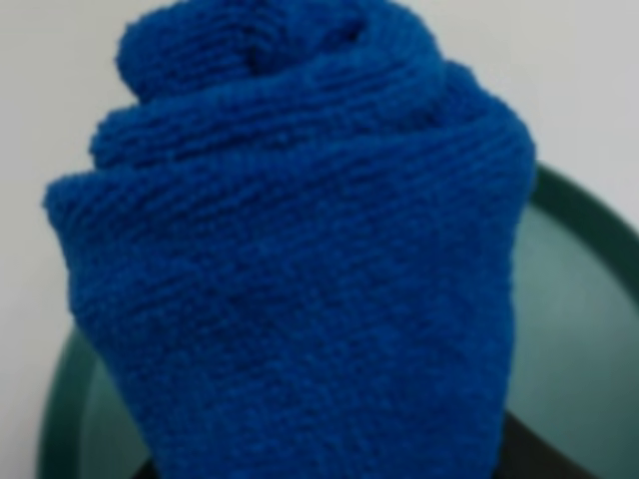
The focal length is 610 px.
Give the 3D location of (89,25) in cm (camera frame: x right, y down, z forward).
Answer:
(-10.6, -9.7, 28.3)

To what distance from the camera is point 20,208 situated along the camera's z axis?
0.822 ft

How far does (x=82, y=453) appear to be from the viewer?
0.683ft

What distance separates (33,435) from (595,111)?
0.258 m

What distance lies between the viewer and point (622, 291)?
9.00 inches

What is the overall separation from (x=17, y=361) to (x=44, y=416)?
27 millimetres

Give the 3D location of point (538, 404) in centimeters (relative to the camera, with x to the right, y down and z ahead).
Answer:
(7.7, 5.9, 21.5)

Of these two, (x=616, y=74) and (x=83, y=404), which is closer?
(x=83, y=404)

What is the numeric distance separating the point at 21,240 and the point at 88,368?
0.209ft

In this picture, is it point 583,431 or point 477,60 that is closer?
point 583,431

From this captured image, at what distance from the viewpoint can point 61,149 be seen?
262 mm

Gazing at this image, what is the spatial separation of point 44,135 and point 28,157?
0.012 metres

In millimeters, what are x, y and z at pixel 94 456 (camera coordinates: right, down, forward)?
(-76, 75, 208)

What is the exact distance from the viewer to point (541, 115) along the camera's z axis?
0.265 m

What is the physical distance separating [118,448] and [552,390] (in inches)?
5.98

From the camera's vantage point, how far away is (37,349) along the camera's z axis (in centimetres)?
22.6

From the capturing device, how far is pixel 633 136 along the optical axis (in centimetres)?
26.1

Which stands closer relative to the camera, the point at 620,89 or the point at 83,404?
the point at 83,404

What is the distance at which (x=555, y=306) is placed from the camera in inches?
8.95

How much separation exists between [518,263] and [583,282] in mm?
24

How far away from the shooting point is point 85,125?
26.6cm
